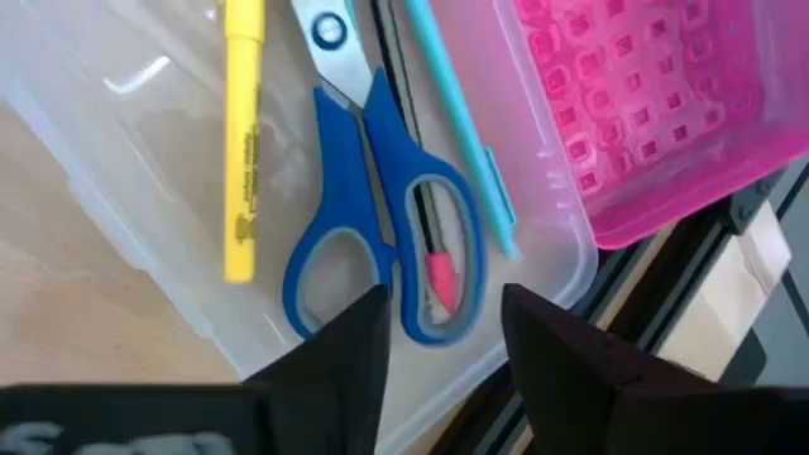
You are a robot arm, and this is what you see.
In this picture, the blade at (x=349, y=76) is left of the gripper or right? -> Left.
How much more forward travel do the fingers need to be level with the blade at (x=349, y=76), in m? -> Roughly 0.046 meters.
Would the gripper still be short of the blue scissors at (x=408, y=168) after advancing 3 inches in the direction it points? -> No.
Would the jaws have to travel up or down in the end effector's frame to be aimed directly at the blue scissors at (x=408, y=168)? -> Up.
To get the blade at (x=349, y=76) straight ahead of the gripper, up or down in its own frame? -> Up.
